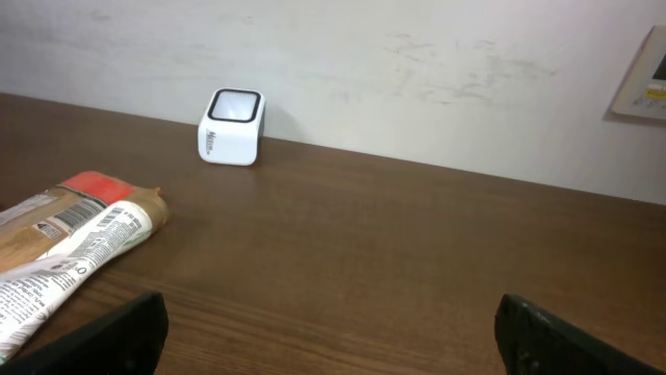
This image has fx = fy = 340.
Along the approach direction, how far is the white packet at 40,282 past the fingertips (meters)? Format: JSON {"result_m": 0.128}
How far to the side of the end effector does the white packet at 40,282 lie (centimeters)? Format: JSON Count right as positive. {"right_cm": -22.2}
